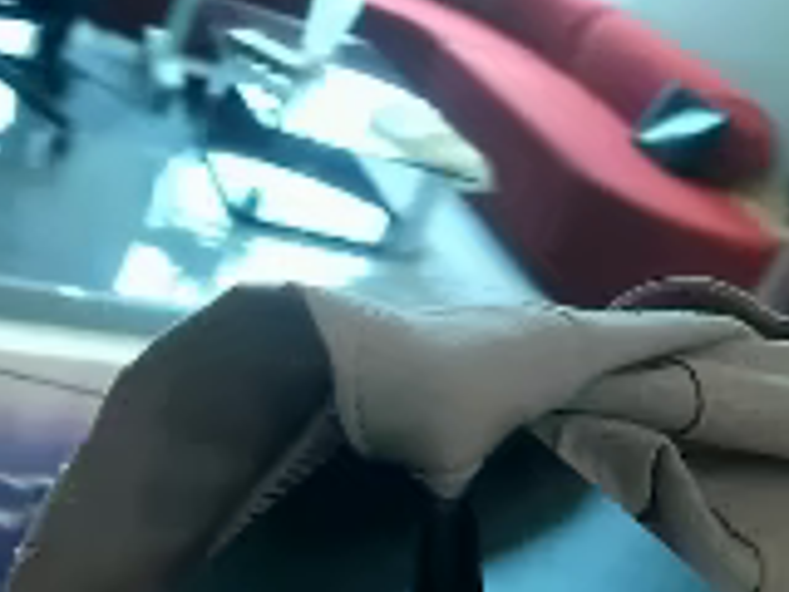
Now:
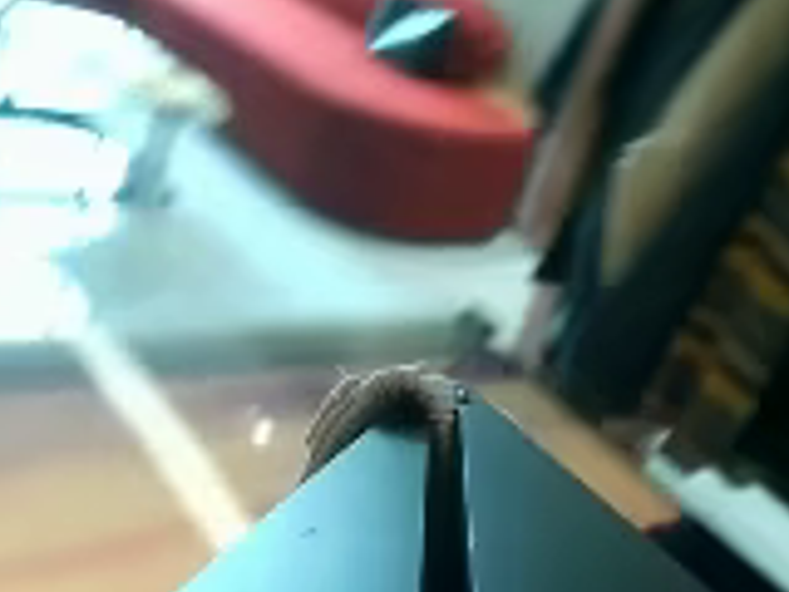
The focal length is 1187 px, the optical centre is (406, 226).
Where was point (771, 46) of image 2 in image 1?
out of view
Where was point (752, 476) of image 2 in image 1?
out of view
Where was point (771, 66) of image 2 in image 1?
out of view
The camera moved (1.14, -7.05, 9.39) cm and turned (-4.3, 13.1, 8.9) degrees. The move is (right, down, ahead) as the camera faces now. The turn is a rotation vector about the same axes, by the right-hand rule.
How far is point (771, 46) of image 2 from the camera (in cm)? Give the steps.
Same point in image 1: out of view, so can't triangulate
Estimated depth ~ 114.8 cm
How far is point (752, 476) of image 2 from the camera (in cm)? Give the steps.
Same point in image 1: out of view, so can't triangulate
Estimated depth ~ 121.0 cm
